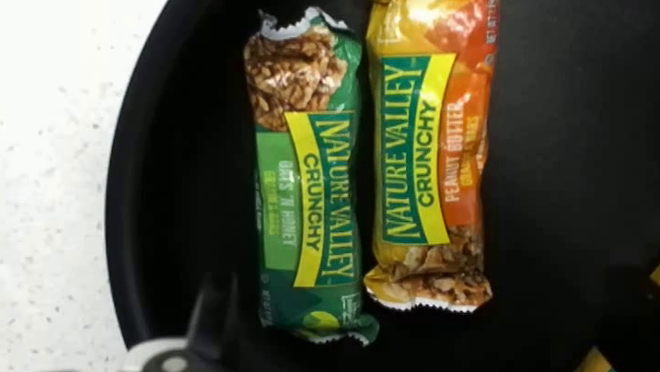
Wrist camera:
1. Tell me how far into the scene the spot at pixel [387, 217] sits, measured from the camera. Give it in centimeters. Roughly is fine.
24
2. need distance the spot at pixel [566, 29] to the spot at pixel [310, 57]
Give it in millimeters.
92
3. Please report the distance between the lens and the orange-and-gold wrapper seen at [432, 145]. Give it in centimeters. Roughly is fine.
23
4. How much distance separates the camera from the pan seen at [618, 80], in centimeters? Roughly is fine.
25
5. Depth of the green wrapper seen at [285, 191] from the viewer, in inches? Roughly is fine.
10
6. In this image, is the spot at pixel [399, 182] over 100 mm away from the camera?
Yes.
